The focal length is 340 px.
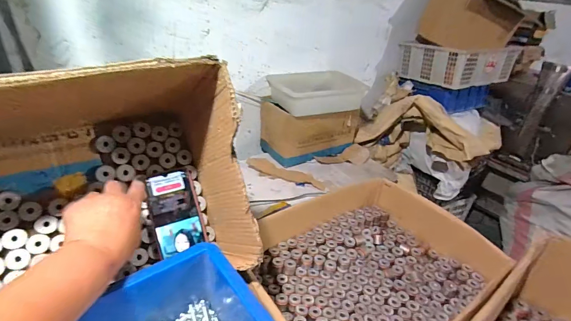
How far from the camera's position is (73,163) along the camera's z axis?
1.748 ft

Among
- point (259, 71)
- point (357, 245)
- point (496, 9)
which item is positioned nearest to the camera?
point (357, 245)

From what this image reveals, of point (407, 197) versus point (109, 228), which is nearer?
point (109, 228)

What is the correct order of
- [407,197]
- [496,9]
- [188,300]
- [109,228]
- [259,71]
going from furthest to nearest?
[496,9]
[259,71]
[407,197]
[188,300]
[109,228]

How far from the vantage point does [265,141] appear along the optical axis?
1390 millimetres

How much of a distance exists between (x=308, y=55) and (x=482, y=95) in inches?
39.79

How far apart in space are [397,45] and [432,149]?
566 mm

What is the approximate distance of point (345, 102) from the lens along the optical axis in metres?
1.268

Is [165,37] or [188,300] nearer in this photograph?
[188,300]

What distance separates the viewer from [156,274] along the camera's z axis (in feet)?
1.347

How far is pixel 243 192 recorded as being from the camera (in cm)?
47.1

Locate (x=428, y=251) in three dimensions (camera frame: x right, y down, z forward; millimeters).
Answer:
(319, 202, 752)

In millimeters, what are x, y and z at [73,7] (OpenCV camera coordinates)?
(-553, -400, 881)

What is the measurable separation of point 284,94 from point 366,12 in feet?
1.931

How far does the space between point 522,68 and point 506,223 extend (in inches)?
38.54

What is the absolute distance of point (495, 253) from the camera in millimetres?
661

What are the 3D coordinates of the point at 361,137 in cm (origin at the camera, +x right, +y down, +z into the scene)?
(33.9, -10.1, 150.4)

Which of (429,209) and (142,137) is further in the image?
(429,209)

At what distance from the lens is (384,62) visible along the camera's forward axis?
5.407 feet

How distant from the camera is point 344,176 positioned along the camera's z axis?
1.333 metres

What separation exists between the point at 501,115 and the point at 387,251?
184.6cm

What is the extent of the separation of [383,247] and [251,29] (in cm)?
87.6

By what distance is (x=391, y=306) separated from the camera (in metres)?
0.621
